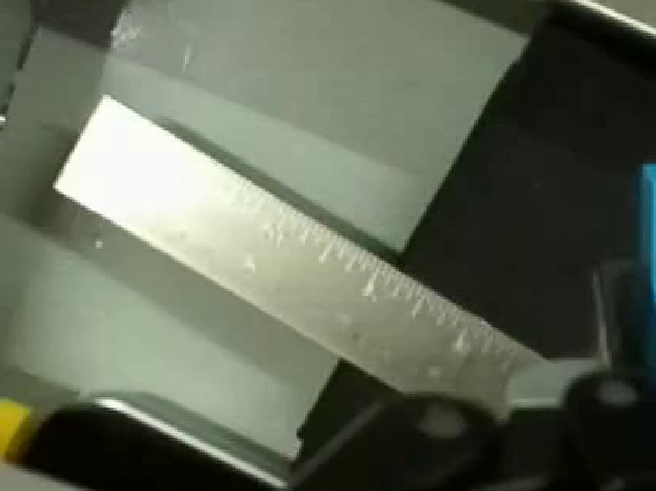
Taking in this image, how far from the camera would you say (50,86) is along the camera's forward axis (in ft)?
1.102

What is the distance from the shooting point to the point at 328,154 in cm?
33.1

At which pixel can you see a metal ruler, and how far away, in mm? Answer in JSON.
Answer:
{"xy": [290, 250], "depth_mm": 310}

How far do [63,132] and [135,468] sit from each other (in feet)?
0.316

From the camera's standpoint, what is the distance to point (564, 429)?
11.8 cm

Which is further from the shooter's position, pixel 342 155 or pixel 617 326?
pixel 342 155

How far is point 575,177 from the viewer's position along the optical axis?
0.305 m

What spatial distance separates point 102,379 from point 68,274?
1.21 inches

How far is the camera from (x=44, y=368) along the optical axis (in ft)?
1.117

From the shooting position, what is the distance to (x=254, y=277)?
31.3 cm

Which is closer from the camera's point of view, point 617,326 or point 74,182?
point 617,326

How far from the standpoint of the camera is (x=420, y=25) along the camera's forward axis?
32.3 cm

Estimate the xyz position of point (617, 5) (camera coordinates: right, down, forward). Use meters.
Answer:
(0.067, -0.056, 0.262)

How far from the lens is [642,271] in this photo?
155 mm

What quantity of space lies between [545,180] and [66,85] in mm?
133

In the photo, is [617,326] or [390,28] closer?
[617,326]

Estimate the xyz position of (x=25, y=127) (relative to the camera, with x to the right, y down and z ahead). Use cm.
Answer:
(-7.9, -3.2, 33.7)

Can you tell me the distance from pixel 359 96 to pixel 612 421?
22.2 cm
